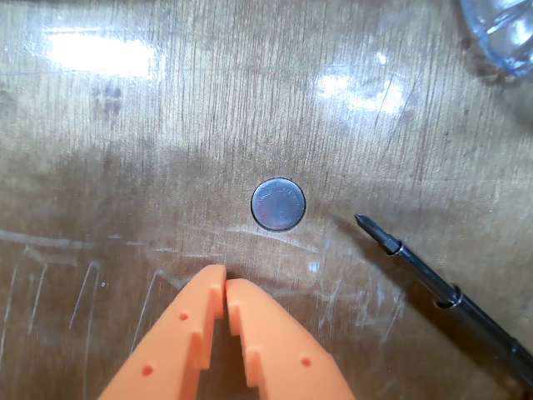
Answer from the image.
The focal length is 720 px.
What horizontal direction, left or right, takes the dark screwdriver shaft located at 433,283 to the round silver metal disc located at 278,204 in this picture?
left
Which is it in the photo: is the round silver metal disc located at 278,204 up or down from the dark screwdriver shaft located at 433,283?
up
The gripper's maximum opening is 0.03m. Is the round silver metal disc located at 278,204 narrow enough to go between the fingers?
yes
